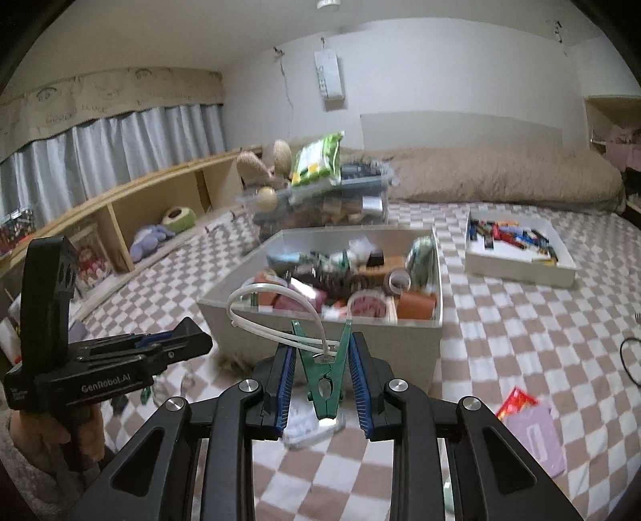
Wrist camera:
In this image, the depth of point column 211, row 114 is roughly 1183mm.
The depth gap between point column 452, row 372 and the farther point column 404, row 134 is 790mm.
The distance from the camera to point column 417, row 158 is 944mm.
From where the picture was taken, point column 325, row 432 is about 226mm away.
In camera coordinates, point column 419, row 172 has a depth of 894mm.
From the viewpoint of this photo, point column 139, row 279 is 627mm away.
